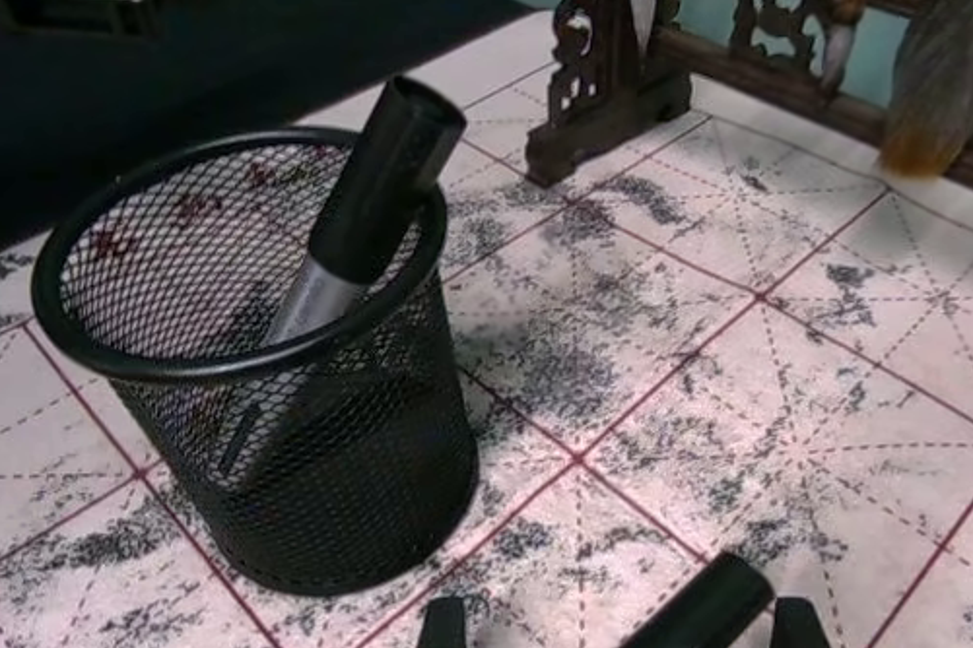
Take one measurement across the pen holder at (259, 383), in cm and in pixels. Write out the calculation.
Actual size ≈ 12.8 cm
Opposite edges: (162, 160), (454, 527)
Size in pixels = √((454 - 162)² + (527 - 160)²) = 469 px
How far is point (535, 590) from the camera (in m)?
0.218
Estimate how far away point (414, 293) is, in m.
0.162
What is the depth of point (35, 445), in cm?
25.4
